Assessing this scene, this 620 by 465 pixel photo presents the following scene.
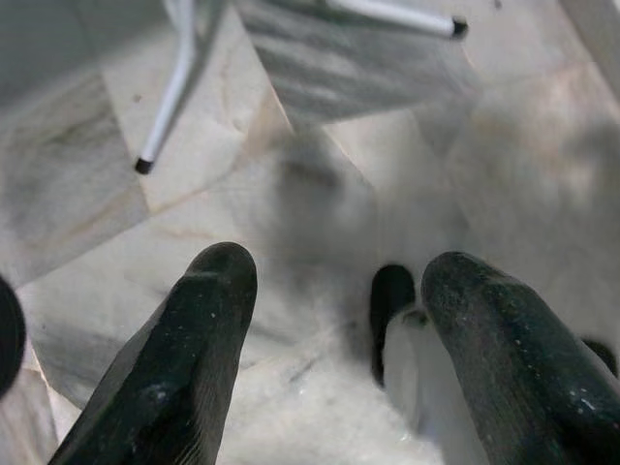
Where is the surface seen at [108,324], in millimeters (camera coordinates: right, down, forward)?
(-353, 163, 690)

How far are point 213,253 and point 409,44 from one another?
2.266ft

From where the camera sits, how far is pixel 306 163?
67.2cm

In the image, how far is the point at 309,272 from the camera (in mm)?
646

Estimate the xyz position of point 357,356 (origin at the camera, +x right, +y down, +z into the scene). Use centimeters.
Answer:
(7.3, 19.6, 62.0)

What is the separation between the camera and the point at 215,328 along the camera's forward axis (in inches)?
2.59

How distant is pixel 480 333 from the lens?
0.073 meters

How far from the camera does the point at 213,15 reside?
72.8 cm

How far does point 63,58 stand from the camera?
81.1 cm

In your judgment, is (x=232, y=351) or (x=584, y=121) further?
(x=584, y=121)

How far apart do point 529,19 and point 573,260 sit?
0.399 metres

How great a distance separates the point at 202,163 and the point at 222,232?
129 mm

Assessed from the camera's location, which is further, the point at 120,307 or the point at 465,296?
the point at 120,307

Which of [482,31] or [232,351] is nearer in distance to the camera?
[232,351]

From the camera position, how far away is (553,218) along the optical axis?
0.611 metres

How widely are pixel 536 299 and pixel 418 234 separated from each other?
0.579m

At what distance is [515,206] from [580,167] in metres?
0.117

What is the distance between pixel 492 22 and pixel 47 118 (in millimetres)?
848

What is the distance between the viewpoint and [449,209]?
2.076 ft

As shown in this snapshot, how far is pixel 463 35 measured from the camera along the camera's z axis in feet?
2.160

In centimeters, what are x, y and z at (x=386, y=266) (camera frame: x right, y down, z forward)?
(11.9, 5.7, 63.1)
